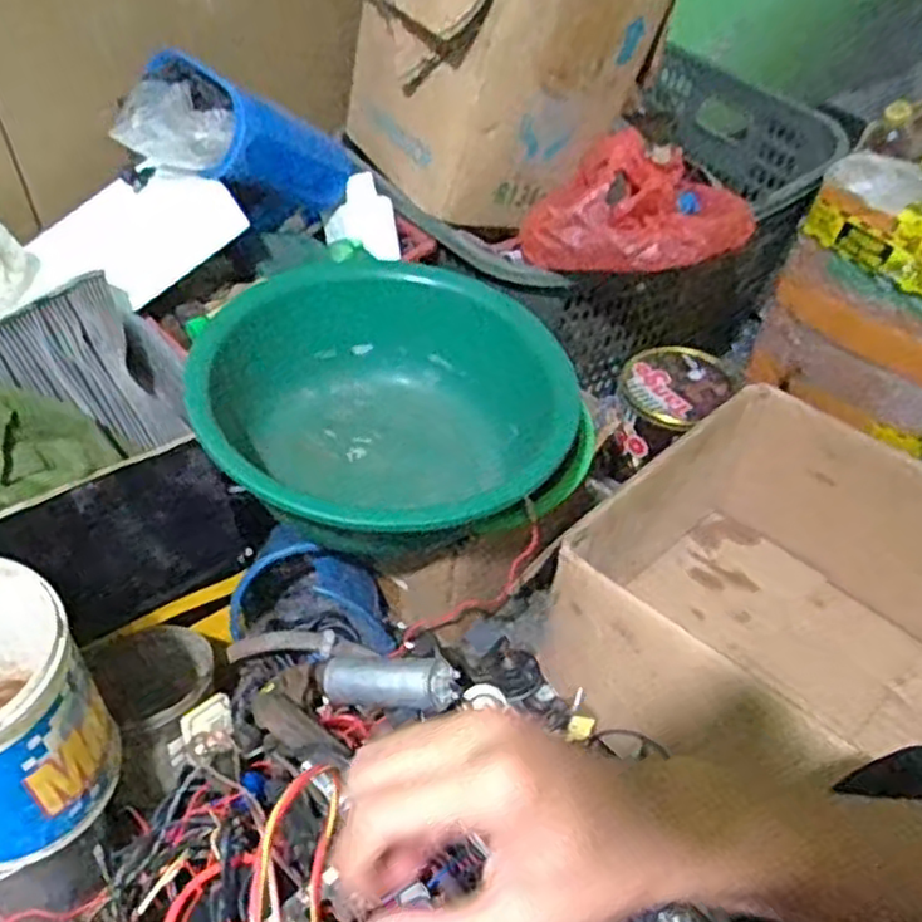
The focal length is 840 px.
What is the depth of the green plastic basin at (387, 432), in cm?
85.0
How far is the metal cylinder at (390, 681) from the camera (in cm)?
85.1
